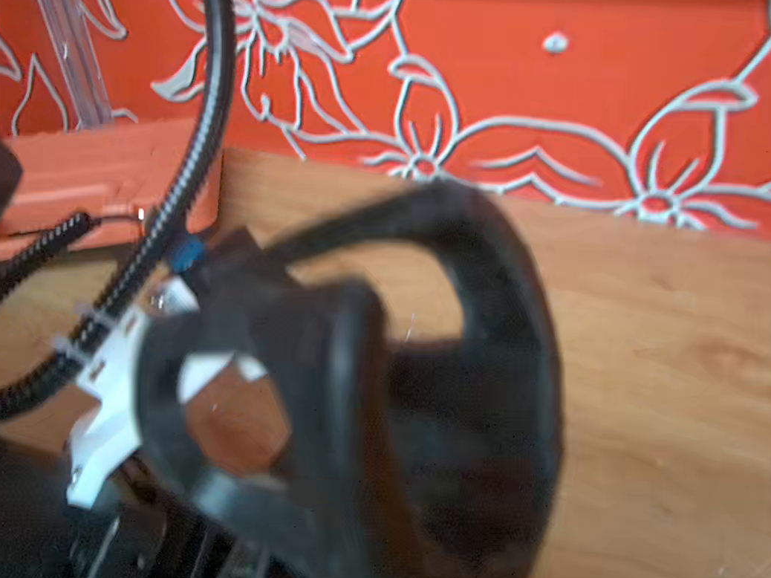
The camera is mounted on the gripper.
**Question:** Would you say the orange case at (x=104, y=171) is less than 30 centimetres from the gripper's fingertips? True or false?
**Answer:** False

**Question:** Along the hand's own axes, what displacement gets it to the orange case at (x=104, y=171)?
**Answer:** Left: 23.1 centimetres / down: 5.9 centimetres / forward: 38.1 centimetres

